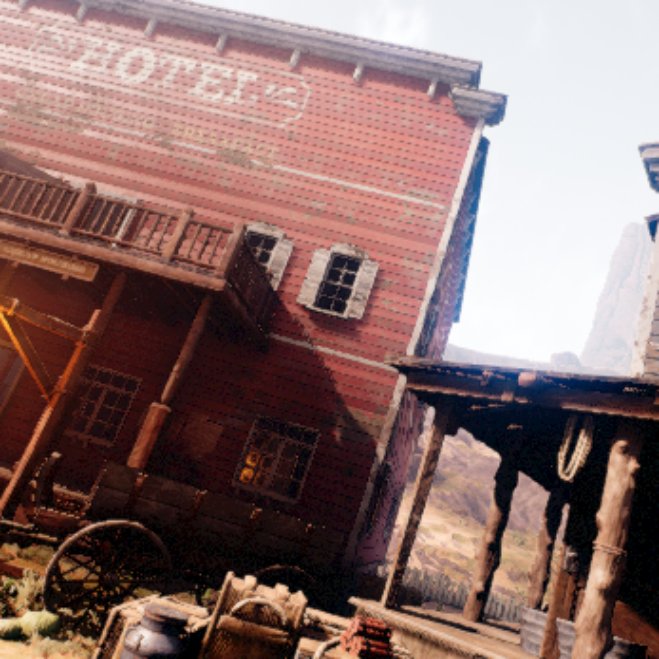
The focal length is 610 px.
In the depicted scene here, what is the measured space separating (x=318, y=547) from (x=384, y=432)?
17.4ft

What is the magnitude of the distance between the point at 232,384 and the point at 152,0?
10594mm

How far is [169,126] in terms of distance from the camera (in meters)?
15.6

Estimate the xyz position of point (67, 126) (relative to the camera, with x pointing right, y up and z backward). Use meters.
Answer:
(-6.32, 4.97, -16.01)

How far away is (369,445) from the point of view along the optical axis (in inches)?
478

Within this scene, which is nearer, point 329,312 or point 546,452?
point 546,452

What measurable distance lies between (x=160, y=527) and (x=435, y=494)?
122 ft

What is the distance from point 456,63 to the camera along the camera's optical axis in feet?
48.3

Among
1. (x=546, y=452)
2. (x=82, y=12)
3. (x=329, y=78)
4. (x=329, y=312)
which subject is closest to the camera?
(x=546, y=452)

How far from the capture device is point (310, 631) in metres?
4.97

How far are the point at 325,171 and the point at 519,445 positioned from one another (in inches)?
332

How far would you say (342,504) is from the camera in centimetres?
1183

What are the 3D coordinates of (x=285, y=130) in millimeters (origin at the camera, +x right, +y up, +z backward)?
(-963, 4800, -15102)

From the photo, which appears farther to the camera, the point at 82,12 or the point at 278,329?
the point at 82,12

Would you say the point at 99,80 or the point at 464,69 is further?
the point at 99,80

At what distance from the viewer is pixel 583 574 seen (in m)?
6.26

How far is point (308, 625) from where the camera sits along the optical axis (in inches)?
201

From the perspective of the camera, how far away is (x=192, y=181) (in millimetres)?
14956

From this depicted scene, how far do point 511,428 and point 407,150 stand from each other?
8.04 meters

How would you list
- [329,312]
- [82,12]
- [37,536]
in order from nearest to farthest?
1. [37,536]
2. [329,312]
3. [82,12]

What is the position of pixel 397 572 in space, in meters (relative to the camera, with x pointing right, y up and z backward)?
(0.78, -2.71, -6.61)

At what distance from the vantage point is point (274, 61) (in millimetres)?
15874

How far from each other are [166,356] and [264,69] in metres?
7.73
